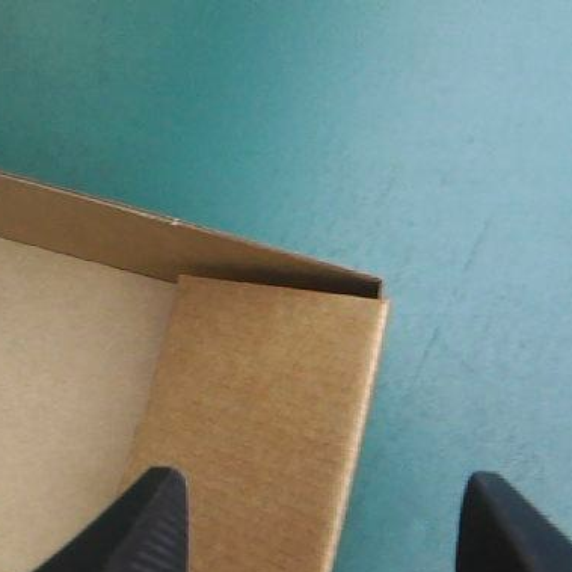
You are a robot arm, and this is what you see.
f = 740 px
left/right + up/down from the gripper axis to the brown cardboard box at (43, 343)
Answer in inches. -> left 4.7 inches, then down 1.9 inches
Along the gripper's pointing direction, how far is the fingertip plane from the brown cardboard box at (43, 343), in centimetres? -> 19.8 centimetres
